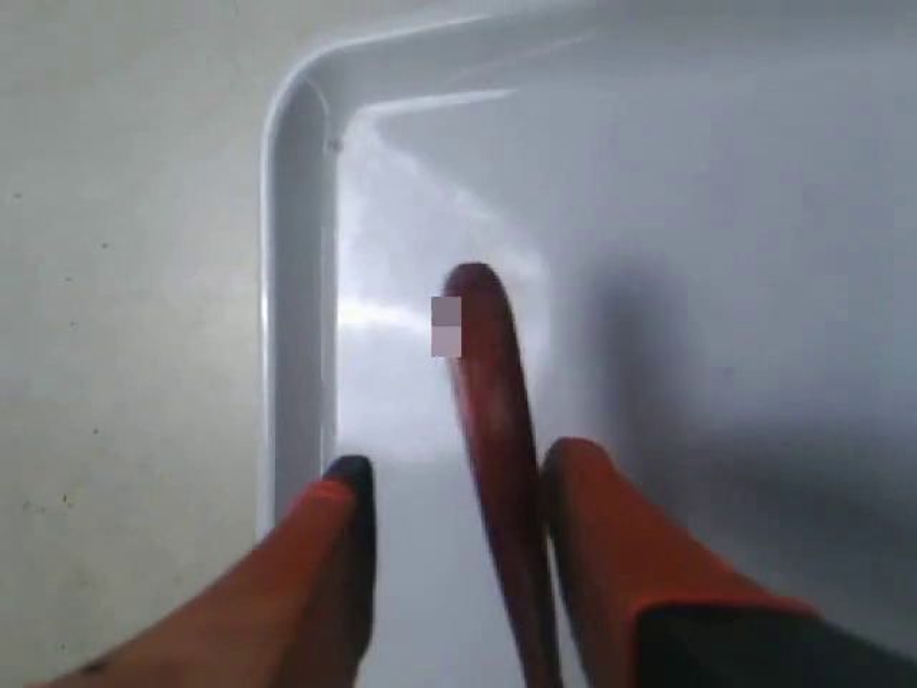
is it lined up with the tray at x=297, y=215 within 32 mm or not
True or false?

False.

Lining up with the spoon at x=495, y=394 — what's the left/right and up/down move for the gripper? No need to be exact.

Right by 4 mm, then up by 27 mm.

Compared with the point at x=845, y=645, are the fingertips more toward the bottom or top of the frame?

Top.

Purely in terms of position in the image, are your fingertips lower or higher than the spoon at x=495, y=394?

Lower.

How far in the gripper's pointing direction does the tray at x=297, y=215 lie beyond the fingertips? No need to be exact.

88 mm.

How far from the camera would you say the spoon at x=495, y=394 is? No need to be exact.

101 mm.

